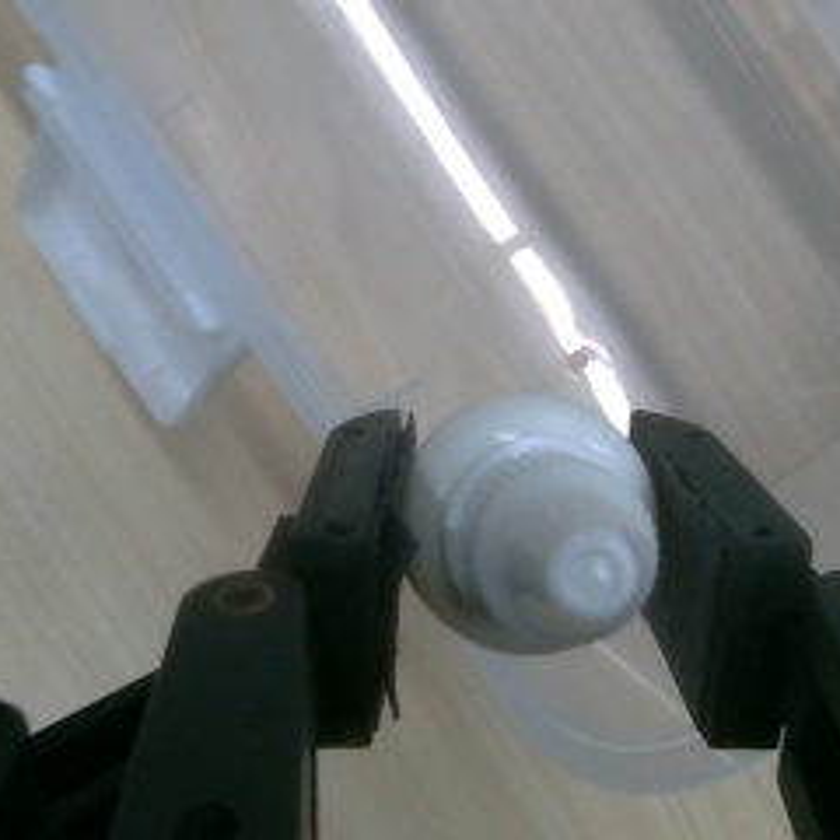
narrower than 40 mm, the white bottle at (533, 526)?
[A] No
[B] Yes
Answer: B
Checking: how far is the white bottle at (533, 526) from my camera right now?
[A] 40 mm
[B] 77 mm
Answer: B
